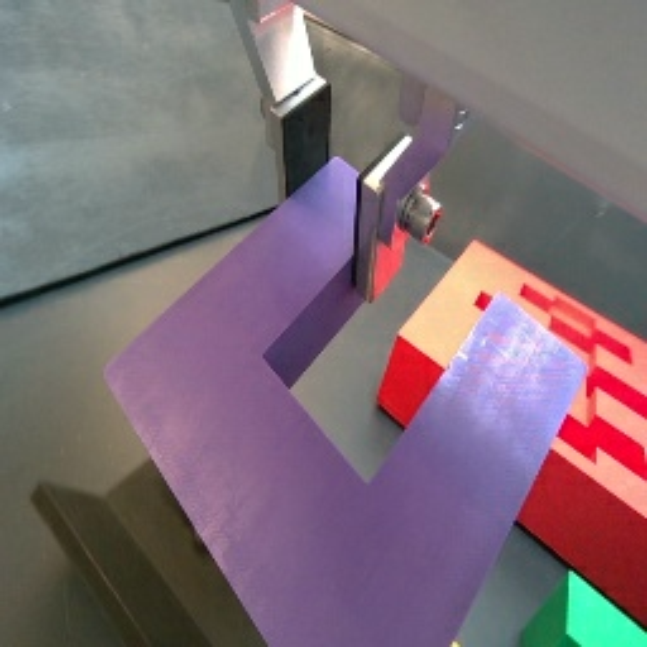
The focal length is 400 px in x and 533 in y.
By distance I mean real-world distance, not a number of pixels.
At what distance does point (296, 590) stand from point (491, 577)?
0.650 feet

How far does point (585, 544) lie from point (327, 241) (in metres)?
0.235

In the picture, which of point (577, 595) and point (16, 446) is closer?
point (577, 595)

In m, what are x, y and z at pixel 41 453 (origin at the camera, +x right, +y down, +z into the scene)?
(-0.149, 0.053, 0.211)

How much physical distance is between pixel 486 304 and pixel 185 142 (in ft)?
1.058

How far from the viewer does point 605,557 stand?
9.43 inches

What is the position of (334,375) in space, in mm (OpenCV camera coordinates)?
(15, 32, 320)

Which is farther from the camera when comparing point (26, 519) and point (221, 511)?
point (26, 519)

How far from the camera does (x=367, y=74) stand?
56.1 centimetres

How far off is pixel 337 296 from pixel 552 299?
0.357m

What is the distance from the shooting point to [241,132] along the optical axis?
0.467 metres

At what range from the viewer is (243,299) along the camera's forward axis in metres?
0.121

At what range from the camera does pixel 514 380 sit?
10.9cm

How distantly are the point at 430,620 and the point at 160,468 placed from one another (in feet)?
0.229

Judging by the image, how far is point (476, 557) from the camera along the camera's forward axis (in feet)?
0.292

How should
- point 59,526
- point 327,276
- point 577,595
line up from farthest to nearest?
point 577,595 → point 59,526 → point 327,276

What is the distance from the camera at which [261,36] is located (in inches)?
4.51

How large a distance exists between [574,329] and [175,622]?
1.331 ft

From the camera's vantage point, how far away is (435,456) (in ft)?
0.325

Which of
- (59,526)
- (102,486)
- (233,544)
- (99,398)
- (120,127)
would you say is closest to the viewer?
(233,544)

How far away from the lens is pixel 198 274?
0.360m

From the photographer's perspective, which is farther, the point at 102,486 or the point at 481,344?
the point at 102,486

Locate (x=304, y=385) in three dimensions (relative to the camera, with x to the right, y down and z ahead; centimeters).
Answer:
(-0.9, 3.6, 30.2)
